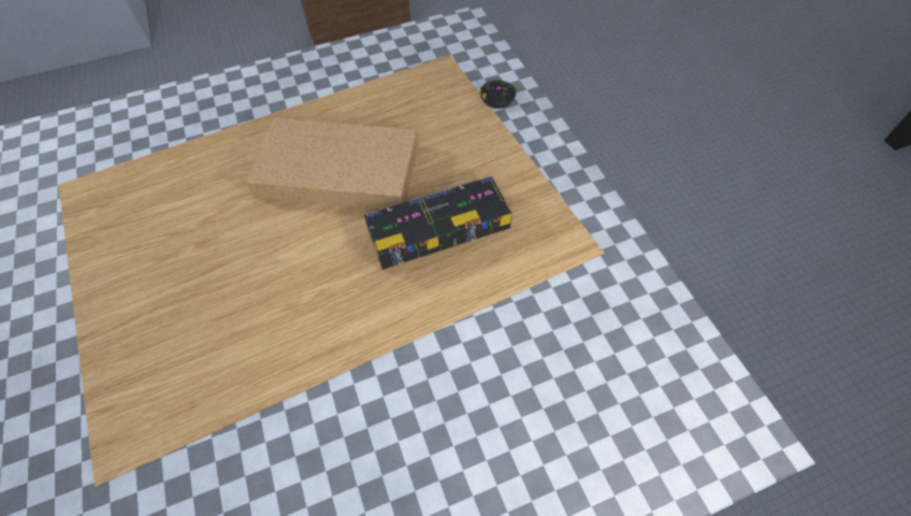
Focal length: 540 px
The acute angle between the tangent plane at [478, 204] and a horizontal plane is 0 deg.
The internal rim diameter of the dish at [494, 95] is 2.1 inches.
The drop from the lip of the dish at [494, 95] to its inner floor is 0.3 inches.
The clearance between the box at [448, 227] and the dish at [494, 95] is 6.4 inches.
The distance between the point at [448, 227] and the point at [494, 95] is 11.3 inches.
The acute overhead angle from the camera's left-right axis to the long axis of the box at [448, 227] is 21 deg.
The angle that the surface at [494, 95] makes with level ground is 0 deg.
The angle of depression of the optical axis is 57 deg.
